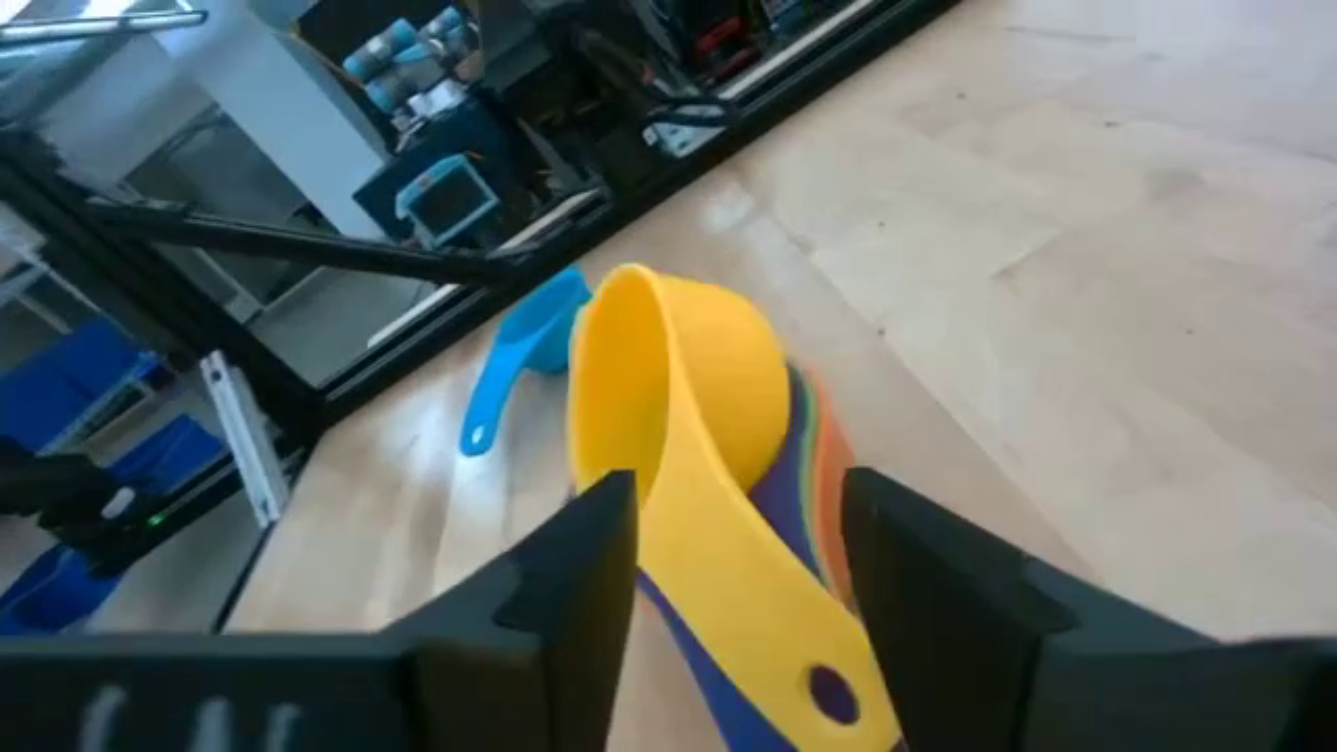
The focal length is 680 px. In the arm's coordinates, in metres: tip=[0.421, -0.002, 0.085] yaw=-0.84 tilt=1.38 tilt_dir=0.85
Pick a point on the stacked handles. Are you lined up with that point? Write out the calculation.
Stacked handles: pixel (736, 596)
Spot straight below the gripper: (792, 565)
Error right in the image ≈ -0.013 m
Error up in the image ≈ 0.001 m
Image right, in the arm's axes = (cos(yaw), sin(yaw)) = (cos(-0.84), sin(-0.84)) = (0.667, -0.745)
Image up, in the arm's axes = (-sin(yaw), cos(yaw)) = (0.745, 0.667)
Move = error right × image right + error up × image up = -0.013 × (0.667, -0.745) + 0.001 × (0.745, 0.667) = (-0.008, 0.010) m
New position = tip + move = (0.421, -0.002) + (-0.008, 0.010) = (0.413, 0.008) m
Length of the move = √((-0.008)² + 0.010²) = 0.013 m
Lined up (within 0.02 m)? 0.013 < 0.02, so yes
